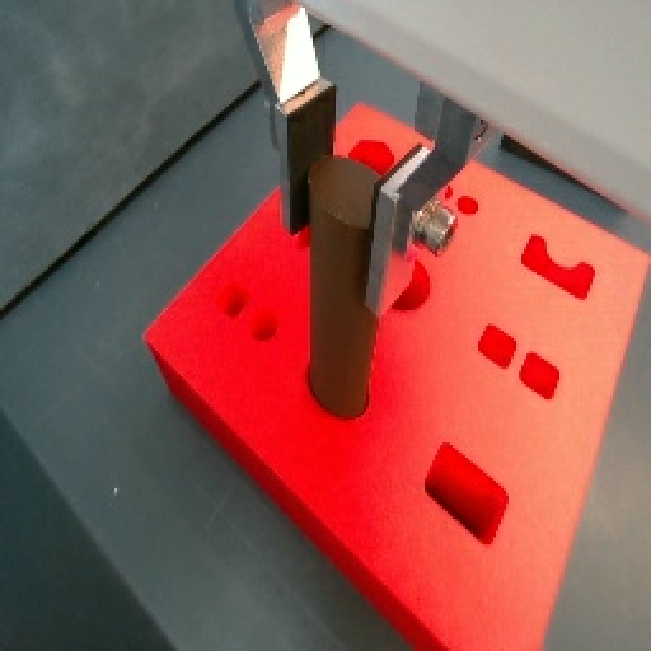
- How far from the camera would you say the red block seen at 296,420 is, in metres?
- about 0.209 metres
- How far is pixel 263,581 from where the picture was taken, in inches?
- about 8.6 inches
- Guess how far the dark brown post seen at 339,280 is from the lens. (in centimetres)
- about 15.4 centimetres
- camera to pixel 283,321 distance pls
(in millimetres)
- about 237 millimetres
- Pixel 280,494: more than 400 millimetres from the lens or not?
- no
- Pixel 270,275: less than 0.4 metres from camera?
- yes
